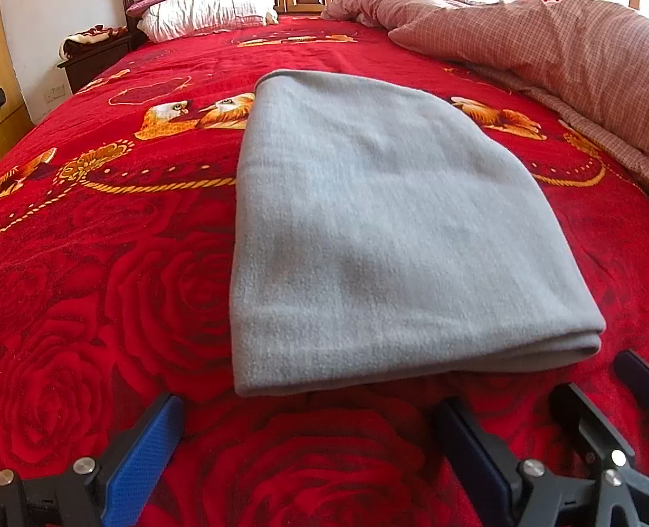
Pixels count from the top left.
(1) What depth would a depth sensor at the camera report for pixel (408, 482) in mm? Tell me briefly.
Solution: Roughly 87 millimeters.
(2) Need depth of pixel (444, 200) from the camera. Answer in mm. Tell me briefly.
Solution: Roughly 132 millimeters from the viewpoint.
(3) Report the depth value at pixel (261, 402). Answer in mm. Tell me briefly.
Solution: Close to 102 millimeters.
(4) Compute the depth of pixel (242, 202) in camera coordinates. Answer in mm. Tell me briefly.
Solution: Close to 120 millimeters.
